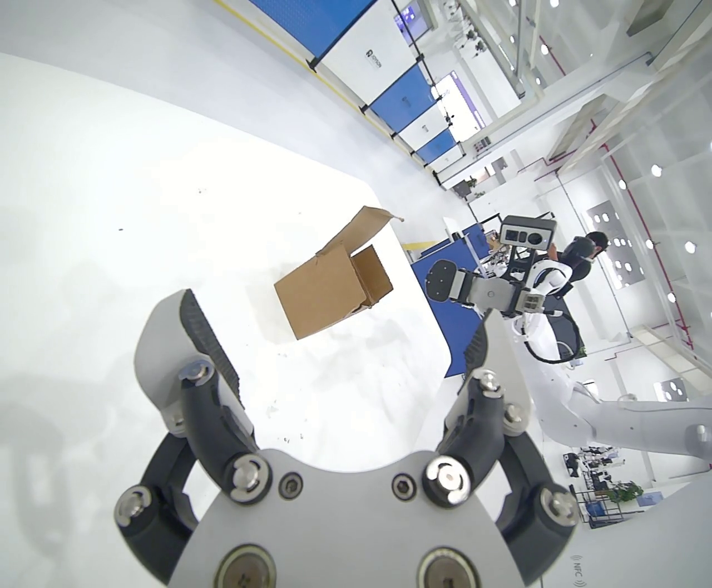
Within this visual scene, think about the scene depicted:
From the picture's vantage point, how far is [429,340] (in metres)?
0.702

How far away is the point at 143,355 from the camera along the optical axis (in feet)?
0.249

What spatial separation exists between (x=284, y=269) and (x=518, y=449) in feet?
1.122

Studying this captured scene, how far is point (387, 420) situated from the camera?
16.77 inches

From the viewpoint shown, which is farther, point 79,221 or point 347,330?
point 347,330

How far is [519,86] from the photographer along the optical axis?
5031 mm

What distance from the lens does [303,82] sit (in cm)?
282.2

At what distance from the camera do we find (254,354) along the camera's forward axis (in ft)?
0.941

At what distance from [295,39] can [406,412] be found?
161.27 inches

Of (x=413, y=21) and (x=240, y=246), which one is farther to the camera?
(x=413, y=21)

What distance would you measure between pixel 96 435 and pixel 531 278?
0.482 metres

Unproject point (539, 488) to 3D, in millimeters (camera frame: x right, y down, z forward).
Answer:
(50, 49, 66)

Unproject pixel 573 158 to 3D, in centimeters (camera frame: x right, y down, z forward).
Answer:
(543.9, -341.3, 600.7)

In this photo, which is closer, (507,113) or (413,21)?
(413,21)

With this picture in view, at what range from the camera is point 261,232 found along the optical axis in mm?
370

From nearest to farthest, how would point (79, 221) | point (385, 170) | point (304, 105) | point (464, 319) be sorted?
point (79, 221) → point (464, 319) → point (304, 105) → point (385, 170)

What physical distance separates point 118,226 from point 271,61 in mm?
3166

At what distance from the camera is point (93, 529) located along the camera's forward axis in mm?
145

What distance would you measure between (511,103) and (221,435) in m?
7.529

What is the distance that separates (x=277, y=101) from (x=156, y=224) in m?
2.581

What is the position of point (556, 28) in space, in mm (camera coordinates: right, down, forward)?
(4103, -5331, 4557)

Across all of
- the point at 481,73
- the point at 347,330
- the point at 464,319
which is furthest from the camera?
the point at 481,73

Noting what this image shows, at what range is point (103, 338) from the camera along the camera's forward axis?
0.190m
